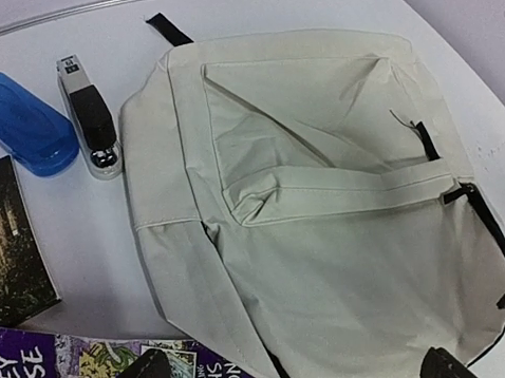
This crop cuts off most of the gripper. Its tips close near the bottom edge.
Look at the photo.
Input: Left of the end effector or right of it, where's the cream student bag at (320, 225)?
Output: Right.
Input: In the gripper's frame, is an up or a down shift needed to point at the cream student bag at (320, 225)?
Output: Down.
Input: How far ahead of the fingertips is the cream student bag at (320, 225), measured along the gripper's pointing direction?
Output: Roughly 21 cm.
